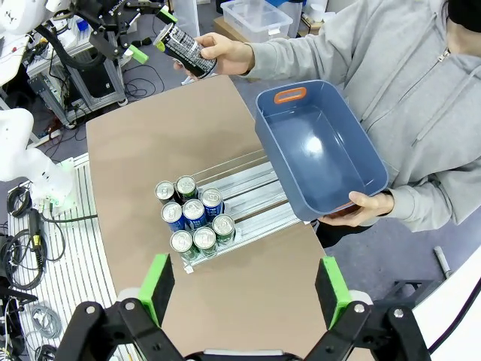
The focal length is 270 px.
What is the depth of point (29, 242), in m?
0.834
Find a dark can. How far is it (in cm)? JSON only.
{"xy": [177, 44], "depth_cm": 39.6}
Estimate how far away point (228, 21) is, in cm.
190.1
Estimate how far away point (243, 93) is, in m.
2.116
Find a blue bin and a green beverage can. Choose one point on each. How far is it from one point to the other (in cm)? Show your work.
Blue bin: at (321, 153), depth ≈ 59.2 cm
Green beverage can: at (222, 223), depth ≈ 62.1 cm
Difference in the image plane ≈ 27.5 cm
Depth difference = 62.1 − 59.2 = 2.9 cm
Straight-line distance = √(difference in the image plane² + depth difference²) = √(27.5² + 2.9²) = 27.7 cm
